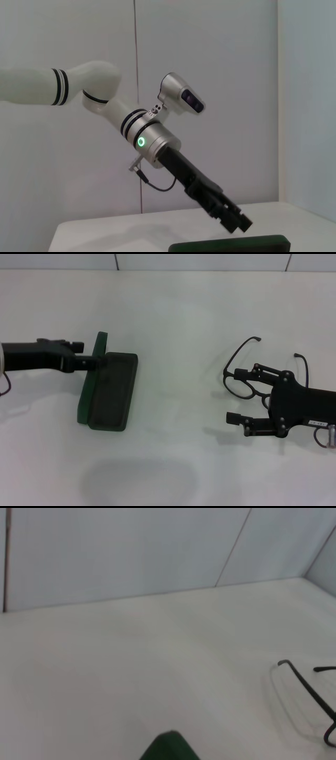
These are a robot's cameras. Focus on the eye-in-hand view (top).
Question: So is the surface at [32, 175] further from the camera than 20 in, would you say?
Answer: yes

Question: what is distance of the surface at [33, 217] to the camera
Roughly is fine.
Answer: 65 cm

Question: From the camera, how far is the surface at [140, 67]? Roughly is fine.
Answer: 66 cm

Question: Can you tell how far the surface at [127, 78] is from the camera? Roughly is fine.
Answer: 66 cm

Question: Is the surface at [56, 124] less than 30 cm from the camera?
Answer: no

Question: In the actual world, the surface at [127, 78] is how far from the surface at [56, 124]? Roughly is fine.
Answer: 17 cm

